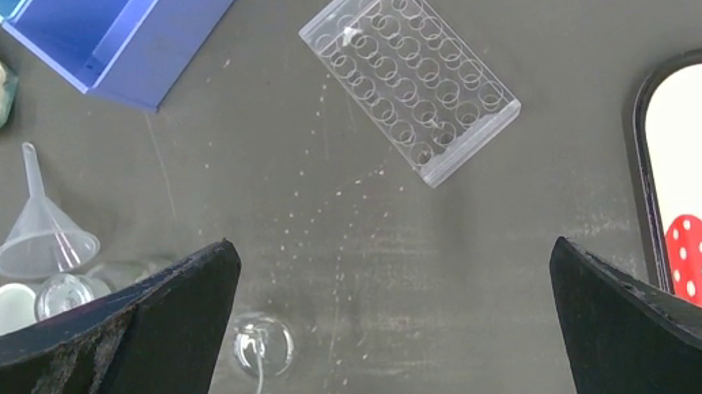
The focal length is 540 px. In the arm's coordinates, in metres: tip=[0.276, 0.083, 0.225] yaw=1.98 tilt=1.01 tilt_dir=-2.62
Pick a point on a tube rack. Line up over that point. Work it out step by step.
Tube rack: at (410, 71)
Spot straight below the gripper: (452, 249)
Error right in the picture ≈ -0.028 m
Error up in the picture ≈ 0.121 m
Picture right, in the arm's axes = (cos(yaw), sin(yaw)) = (cos(1.98), sin(1.98)) = (-0.398, 0.917)
Picture up, in the arm's axes = (-sin(yaw), cos(yaw)) = (-0.917, -0.398)
Move = error right × picture right + error up × picture up = -0.028 × (-0.398, 0.917) + 0.121 × (-0.917, -0.398) = (-0.100, -0.074) m
New position = tip + move = (0.276, 0.083) + (-0.100, -0.074) = (0.176, 0.009) m
Distance to move = √((-0.100)² + (-0.074)²) = 0.124 m
Already lined up (within 0.02 m)? 0.124 ≥ 0.02, so no
